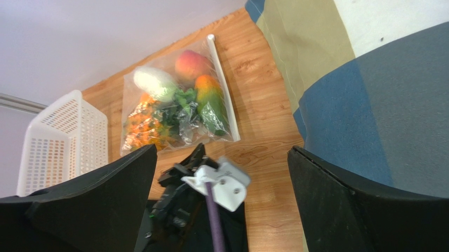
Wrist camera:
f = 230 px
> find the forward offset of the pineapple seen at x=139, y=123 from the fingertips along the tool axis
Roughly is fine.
20 cm
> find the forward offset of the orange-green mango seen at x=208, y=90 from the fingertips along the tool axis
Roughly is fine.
23 cm
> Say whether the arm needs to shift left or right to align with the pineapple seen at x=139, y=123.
left
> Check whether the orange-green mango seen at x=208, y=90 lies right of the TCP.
no
